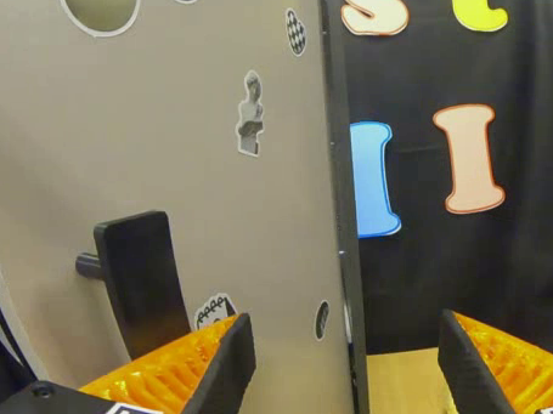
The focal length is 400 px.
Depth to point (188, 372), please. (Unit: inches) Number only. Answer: 4.6
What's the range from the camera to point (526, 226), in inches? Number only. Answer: 34.4
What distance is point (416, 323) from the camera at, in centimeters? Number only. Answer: 92.5
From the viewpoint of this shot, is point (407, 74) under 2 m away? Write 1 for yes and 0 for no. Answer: 1
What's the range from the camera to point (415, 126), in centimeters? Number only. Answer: 87.8
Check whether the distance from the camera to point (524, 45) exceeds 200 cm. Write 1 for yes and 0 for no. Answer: 0
